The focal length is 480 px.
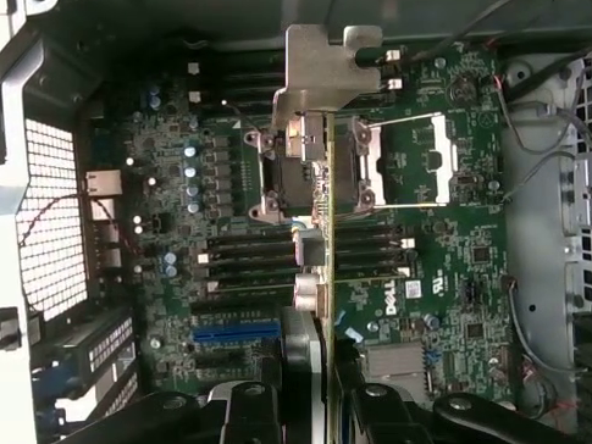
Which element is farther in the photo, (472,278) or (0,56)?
(472,278)

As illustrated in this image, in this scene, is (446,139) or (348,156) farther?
(348,156)

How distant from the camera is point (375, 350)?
14.47 inches

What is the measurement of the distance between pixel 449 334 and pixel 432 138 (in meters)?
0.150

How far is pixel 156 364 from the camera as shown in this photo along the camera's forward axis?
36.2 centimetres

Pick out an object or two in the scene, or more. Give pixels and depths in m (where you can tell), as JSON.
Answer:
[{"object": "gpu", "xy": [317, 233]}, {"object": "CPU socket", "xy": [410, 164], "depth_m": 0.364}]

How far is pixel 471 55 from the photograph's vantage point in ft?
1.191

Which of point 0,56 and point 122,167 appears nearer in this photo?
point 0,56

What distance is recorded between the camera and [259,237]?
35.8cm

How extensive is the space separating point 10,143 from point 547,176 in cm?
37.3

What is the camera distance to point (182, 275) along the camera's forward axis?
1.177 feet

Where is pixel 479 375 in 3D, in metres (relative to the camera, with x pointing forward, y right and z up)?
(0.376, 0.141, -0.118)

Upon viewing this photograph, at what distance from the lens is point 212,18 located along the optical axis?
0.293 metres

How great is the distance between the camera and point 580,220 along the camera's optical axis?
299mm

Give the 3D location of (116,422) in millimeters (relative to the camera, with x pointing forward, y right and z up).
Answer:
(91, -34, -38)

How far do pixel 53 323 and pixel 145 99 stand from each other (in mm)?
172

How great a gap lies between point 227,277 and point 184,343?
62 millimetres

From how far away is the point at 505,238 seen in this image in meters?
0.372
